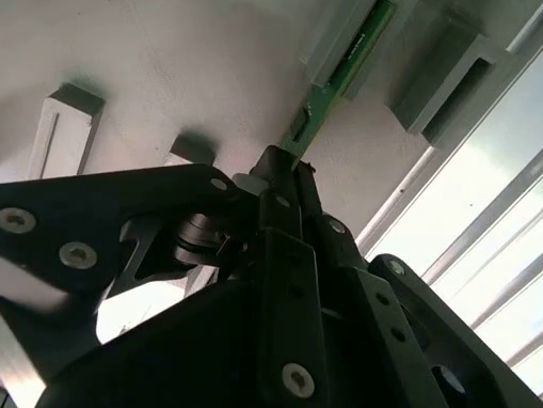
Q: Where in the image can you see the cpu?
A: I don't see the cpu anywhere in the frame.
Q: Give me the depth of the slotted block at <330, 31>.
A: The slotted block at <330, 31> sits about 13.8 cm away.
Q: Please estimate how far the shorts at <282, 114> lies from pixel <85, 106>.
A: I can't find the shorts in this picture.
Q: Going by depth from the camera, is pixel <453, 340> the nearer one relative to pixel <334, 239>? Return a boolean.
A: true
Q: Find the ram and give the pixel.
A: <340, 72>
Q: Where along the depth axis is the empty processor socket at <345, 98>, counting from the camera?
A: I can't spot any empty processor socket.
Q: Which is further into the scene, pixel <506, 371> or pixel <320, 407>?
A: Pixel <506, 371> is the farther one.
